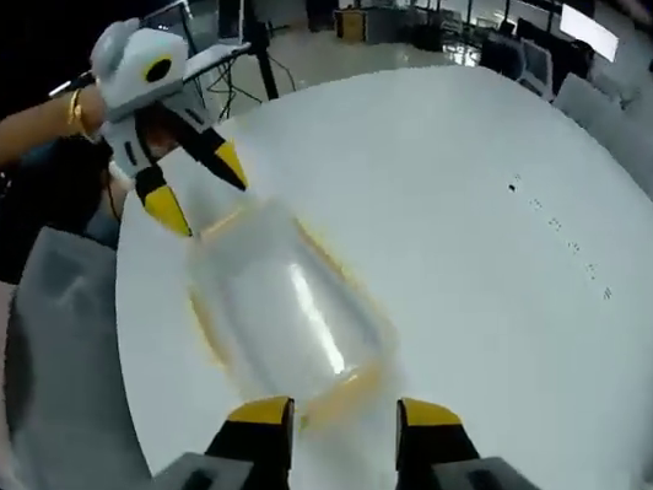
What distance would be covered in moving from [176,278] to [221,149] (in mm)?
175

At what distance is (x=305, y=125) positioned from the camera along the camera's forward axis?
440 mm

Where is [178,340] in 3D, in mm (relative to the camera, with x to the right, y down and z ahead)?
(-168, 101, 241)

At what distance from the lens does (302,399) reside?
0.194 m

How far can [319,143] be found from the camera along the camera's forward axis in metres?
0.398

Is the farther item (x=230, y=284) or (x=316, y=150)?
(x=316, y=150)

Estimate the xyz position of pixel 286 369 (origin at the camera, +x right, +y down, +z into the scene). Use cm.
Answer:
(-3.7, 11.0, 21.2)

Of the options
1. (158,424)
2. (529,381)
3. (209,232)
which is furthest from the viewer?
(209,232)

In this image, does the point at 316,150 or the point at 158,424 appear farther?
the point at 316,150

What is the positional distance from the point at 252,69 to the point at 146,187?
3339 mm

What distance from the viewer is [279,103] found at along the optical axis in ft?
1.726

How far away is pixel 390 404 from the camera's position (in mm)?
181

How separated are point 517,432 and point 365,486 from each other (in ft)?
0.484

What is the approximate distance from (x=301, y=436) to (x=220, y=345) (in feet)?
0.394

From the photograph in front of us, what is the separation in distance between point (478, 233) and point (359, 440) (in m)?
0.251

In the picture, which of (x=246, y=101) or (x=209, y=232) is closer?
(x=209, y=232)

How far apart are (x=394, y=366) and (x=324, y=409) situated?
7.2 cm

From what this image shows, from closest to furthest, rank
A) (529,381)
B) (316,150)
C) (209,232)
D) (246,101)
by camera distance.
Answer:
1. (529,381)
2. (209,232)
3. (316,150)
4. (246,101)

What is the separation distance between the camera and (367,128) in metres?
0.409

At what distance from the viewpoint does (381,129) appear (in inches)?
15.90

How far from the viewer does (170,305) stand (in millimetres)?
268

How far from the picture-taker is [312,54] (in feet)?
9.833

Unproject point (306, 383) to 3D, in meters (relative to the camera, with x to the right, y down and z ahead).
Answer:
(-0.019, 0.120, 0.202)
